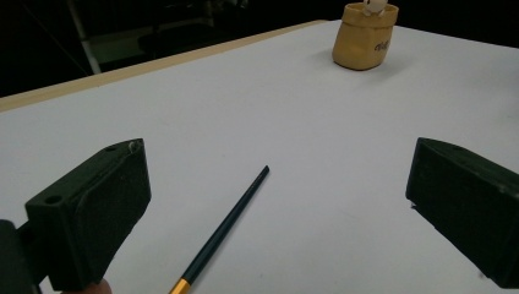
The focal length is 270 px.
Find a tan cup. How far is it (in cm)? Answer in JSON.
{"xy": [362, 39], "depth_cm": 36.4}
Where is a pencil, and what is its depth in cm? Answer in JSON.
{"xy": [208, 250], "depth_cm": 16.3}
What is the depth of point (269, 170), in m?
0.224
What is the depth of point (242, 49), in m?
0.469
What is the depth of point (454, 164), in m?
0.075
